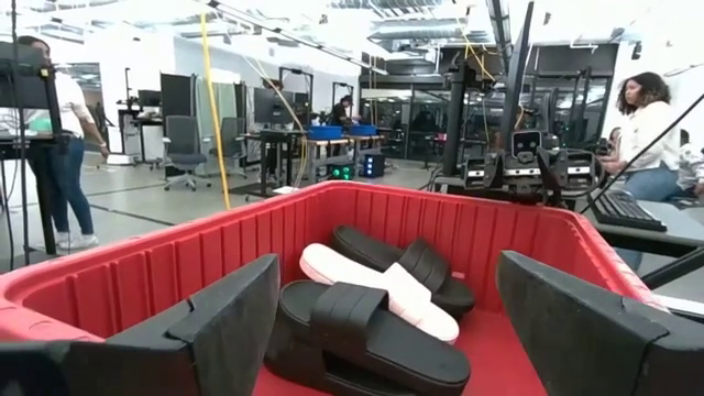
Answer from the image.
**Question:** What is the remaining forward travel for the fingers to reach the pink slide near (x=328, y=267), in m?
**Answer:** Estimated 0.350 m.

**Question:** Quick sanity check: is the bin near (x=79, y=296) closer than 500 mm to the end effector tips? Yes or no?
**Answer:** yes

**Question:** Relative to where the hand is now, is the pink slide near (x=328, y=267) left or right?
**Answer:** The answer is left.

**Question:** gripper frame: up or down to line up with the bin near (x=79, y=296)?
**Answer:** You'd move down.

